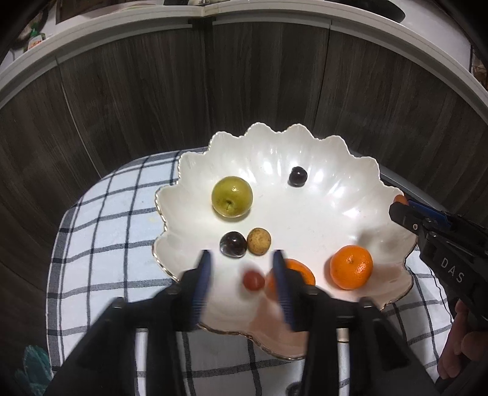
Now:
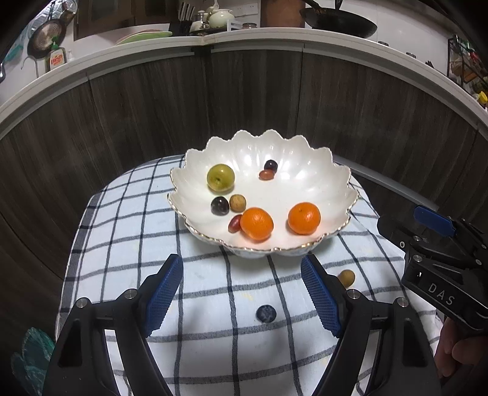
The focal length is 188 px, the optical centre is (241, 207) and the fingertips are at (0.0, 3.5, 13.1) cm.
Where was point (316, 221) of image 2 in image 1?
[368, 275]
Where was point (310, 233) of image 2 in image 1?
[359, 289]
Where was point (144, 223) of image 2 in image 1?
[127, 262]
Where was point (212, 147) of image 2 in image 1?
[218, 148]
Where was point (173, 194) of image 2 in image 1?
[160, 239]
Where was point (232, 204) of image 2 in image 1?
[251, 246]
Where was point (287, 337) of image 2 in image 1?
out of view
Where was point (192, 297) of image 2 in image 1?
[204, 376]
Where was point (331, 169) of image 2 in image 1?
[378, 188]
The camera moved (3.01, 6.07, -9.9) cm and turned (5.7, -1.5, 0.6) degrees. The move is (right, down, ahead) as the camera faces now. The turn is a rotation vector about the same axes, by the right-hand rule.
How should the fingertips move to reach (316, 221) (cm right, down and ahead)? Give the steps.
Same point in image 1: (368, 275)
Lens distortion: too large to triangulate
Depth ≈ 23.3 cm
Right of the camera ≈ 9.8 cm
Down from the camera ≈ 1.9 cm
From the fingertips = (right, down, depth) - fingertips = (9.8, 1.9, 23.3) - (0.0, 3.5, 13.1) = (9.8, -1.6, 10.2) cm
Would closing now pinch that exact spot? no
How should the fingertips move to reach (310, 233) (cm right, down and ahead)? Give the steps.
Same point in image 1: (359, 289)
Lens distortion: too large to triangulate
Depth ≈ 24.0 cm
Right of the camera ≈ 9.4 cm
Down from the camera ≈ 3.6 cm
From the fingertips = (right, down, depth) - fingertips = (9.4, 3.6, 24.0) - (0.0, 3.5, 13.1) = (9.4, 0.1, 10.9) cm
Would closing now pinch that exact spot? no
